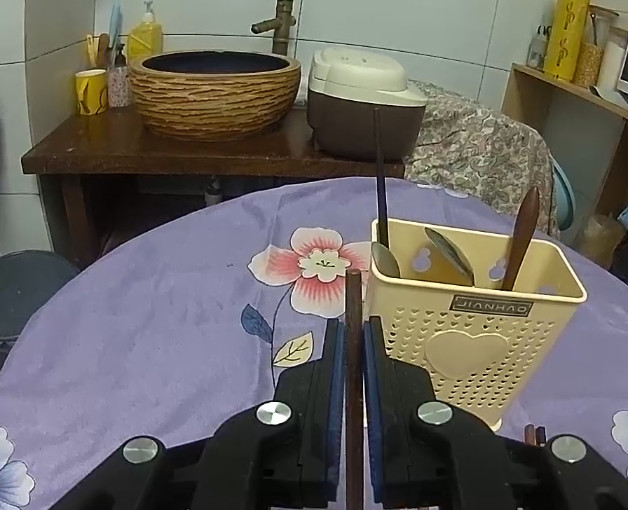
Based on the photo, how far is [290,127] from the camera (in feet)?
3.052

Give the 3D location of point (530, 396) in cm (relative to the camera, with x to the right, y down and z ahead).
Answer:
(19.9, 13.7, 35.2)

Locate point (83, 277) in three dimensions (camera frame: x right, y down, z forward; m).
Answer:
(-0.257, 0.029, 0.431)

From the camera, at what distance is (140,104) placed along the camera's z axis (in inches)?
30.74

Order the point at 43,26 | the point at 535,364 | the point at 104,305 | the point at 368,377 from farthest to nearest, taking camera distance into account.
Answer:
the point at 43,26, the point at 104,305, the point at 535,364, the point at 368,377

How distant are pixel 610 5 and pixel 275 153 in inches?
43.29

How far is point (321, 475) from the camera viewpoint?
69mm

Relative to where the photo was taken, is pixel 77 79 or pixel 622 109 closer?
pixel 622 109

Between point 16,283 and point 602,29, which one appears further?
point 602,29

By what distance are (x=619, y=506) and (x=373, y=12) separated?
1251mm

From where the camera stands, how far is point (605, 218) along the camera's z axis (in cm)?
103.7

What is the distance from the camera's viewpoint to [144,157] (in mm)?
751

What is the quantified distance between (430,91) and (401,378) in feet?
3.436

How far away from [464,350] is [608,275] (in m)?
0.420

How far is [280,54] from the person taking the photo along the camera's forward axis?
1.024m

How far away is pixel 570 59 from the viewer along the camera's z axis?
967 mm

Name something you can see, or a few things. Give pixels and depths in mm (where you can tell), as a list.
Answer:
- brown wooden handle [522, 235]: 277 mm
- round worktop [158, 312]: 406 mm
- dark wooden chopstick [354, 487]
- metal spoon [448, 252]: 279 mm
- cream perforated utensil holder [476, 347]: 262 mm

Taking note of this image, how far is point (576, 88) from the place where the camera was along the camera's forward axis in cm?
90.2
